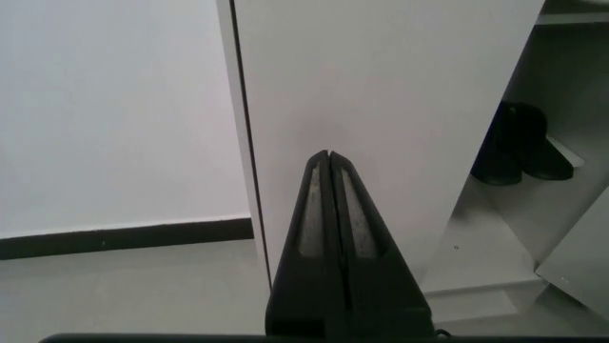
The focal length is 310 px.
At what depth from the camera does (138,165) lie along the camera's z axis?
610 mm

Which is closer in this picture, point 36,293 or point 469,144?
point 469,144

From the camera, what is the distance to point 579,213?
0.46 meters

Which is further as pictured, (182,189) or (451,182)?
(182,189)

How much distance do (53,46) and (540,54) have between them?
76.8 cm

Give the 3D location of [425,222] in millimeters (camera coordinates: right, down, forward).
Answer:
(155, 58, 390)

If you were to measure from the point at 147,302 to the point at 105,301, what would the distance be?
0.304ft

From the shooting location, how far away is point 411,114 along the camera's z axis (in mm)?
285

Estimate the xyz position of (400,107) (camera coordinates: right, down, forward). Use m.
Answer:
(0.088, -0.062, 0.278)

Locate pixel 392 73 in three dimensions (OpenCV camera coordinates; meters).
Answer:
(0.074, -0.084, 0.256)

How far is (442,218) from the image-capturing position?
0.39 m

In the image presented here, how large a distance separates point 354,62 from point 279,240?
221mm

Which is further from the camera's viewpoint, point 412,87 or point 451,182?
point 451,182

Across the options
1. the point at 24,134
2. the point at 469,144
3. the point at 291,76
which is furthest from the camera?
the point at 24,134

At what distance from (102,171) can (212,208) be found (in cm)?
22.7

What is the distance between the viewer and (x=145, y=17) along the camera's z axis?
0.45 m

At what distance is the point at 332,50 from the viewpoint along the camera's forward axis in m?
0.24

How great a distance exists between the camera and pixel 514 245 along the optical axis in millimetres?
582

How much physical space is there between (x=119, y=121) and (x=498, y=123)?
2.076 feet

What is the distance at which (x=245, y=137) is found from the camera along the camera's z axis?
0.27 metres

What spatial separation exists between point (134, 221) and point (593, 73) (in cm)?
86.3

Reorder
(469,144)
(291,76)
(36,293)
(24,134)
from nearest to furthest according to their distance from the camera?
(291,76)
(469,144)
(24,134)
(36,293)

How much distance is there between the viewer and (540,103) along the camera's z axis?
518 millimetres
